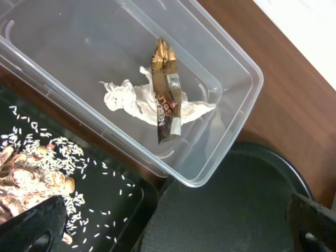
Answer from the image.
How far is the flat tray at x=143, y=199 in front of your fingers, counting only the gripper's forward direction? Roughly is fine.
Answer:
about 17 centimetres
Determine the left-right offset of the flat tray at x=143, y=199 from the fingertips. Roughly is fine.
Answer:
5 centimetres left
